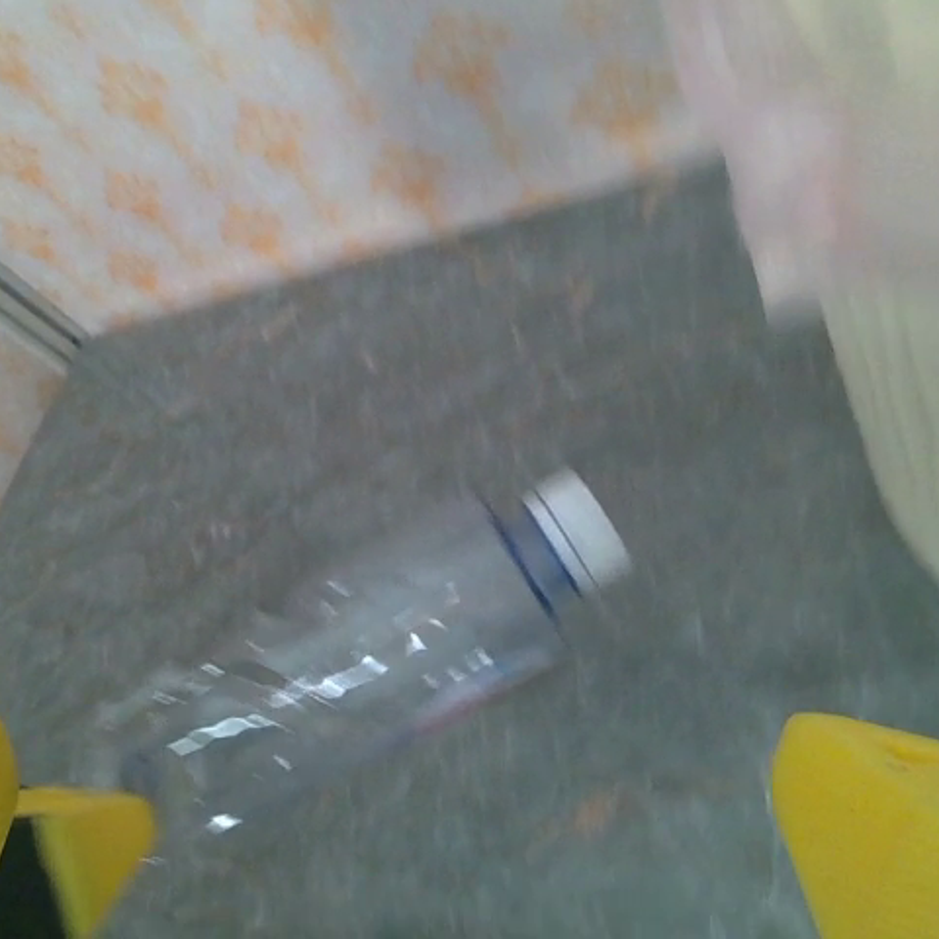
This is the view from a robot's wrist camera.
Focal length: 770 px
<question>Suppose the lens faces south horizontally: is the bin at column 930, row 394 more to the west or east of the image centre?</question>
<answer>West</answer>
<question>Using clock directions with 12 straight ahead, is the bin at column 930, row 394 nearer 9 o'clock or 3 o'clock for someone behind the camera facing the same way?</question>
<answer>3 o'clock</answer>
